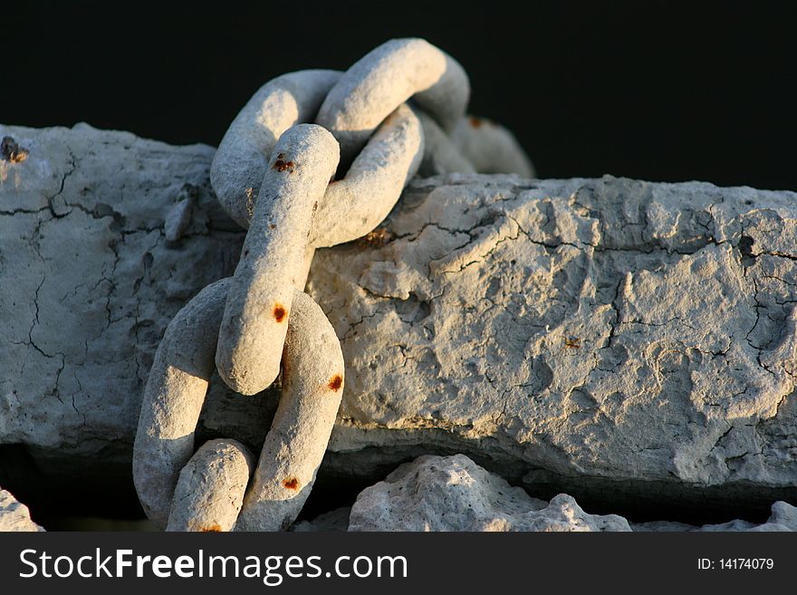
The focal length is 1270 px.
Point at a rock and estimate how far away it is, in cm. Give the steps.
Pixel: (465, 501)
Edges: (360, 495), (626, 523)
Apparent size = √((626 - 360)² + (523 - 495)²) = 267 px
True size ≈ 10.2 cm
Distance from the camera = focal length × true size / apparent size = 1270 × 10.2 / 267 = 48.5 cm
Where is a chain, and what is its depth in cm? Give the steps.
Pixel: (278, 271)
Edges: (169, 528), (408, 39)
Apparent size = √((408 - 169)² + (528 - 39)²) = 544 px
True size ≈ 20.5 cm
Distance from the camera = focal length × true size / apparent size = 1270 × 20.5 / 544 = 47.9 cm
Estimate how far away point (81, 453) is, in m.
0.536
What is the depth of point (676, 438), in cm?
49.9
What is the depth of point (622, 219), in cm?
53.0
